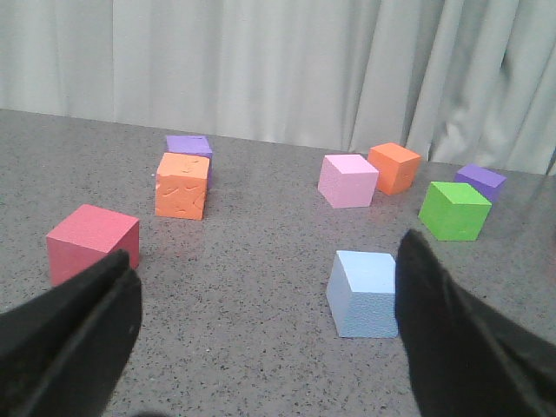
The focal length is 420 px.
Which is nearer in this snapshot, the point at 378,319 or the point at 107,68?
the point at 378,319

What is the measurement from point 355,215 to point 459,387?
542 mm

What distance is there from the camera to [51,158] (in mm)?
630

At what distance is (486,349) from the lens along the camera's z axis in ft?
0.240

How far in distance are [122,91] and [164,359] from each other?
0.534 m

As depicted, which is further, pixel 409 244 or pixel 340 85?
pixel 340 85

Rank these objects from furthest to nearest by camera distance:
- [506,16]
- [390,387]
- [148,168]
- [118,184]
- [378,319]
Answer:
[506,16] → [148,168] → [118,184] → [378,319] → [390,387]

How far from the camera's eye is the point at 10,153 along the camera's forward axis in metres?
0.627

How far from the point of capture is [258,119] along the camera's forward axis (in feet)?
2.621

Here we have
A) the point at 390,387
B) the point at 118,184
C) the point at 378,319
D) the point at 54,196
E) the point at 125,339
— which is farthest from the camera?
the point at 118,184

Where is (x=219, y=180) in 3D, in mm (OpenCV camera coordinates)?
(-91, -14, 652)

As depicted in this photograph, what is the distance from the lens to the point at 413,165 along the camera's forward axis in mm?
688

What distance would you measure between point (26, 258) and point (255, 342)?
254 millimetres

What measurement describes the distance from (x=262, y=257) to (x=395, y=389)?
0.656ft

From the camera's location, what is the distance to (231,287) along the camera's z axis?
17.69 inches

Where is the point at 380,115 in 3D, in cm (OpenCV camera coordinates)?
(18.7, -13.6, 78.9)

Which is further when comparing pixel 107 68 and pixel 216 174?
pixel 107 68

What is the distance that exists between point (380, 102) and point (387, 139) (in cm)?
8.0

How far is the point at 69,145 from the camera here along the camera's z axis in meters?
0.676

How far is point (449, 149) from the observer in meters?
0.844

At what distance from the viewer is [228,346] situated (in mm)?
384

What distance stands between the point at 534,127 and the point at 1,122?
961 millimetres

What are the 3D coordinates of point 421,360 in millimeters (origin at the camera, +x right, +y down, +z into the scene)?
(32, 38, 95)
